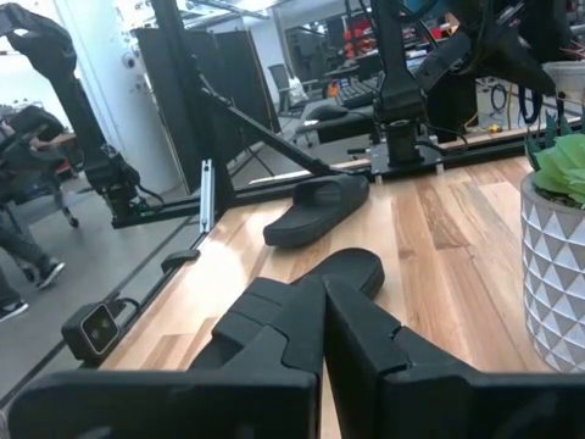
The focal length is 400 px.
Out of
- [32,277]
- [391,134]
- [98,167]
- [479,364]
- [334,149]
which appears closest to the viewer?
[479,364]

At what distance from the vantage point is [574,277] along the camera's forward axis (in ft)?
0.77

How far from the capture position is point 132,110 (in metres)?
4.13

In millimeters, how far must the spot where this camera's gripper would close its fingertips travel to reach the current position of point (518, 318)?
300

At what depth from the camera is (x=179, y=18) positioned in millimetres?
709

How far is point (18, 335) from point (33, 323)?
11.5 centimetres

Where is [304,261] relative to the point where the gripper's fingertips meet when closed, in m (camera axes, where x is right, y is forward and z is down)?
(0.007, 0.416, 0.036)

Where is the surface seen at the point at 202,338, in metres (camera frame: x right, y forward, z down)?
(-0.095, 0.417, 0.126)

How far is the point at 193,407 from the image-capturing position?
3.6 centimetres

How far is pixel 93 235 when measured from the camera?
384.5 cm

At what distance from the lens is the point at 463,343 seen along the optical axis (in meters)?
0.33

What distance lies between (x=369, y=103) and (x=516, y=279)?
0.95m

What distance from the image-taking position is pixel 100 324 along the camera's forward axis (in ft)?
1.39

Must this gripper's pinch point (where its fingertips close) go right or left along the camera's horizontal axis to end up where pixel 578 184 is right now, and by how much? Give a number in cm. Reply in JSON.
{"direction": "right", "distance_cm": 14.4}

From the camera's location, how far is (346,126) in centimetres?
111.6

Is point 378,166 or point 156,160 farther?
point 156,160

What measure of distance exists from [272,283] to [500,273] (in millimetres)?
230

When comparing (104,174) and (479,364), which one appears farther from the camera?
(104,174)

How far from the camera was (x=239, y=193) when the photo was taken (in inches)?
33.25

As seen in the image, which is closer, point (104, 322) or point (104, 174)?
point (104, 322)

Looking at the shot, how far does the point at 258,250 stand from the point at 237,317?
9.96 inches

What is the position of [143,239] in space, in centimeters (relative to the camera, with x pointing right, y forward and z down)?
(-128.3, 337.9, 17.3)

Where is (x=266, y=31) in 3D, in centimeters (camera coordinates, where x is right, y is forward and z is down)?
(-31.0, 466.4, -221.7)

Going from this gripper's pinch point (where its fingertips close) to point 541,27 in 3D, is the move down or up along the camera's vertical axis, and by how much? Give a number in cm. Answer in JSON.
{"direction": "up", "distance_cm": 19.4}

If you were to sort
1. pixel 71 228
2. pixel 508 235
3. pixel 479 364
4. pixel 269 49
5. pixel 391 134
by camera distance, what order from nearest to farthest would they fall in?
pixel 479 364 → pixel 508 235 → pixel 391 134 → pixel 71 228 → pixel 269 49

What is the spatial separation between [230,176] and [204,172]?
0.12m

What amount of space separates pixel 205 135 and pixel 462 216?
48.6cm
